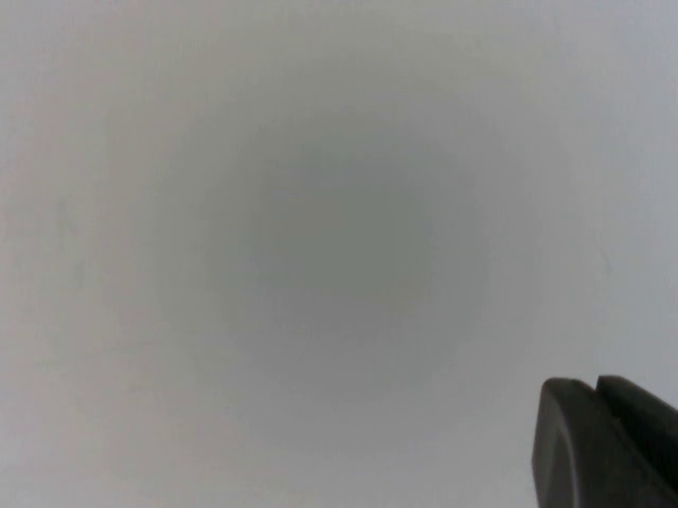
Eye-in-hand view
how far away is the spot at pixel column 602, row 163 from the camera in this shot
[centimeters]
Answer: It's 34.6 centimeters away.
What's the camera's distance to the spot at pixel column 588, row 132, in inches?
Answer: The depth is 13.6 inches.
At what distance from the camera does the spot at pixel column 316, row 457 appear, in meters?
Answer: Approximately 0.343 meters.
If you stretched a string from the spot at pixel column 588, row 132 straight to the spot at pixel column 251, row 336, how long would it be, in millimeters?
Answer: Somewhere around 208 millimeters.
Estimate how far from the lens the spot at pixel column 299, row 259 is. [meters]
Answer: Around 0.337 meters.
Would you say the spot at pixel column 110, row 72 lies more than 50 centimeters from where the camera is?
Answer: no
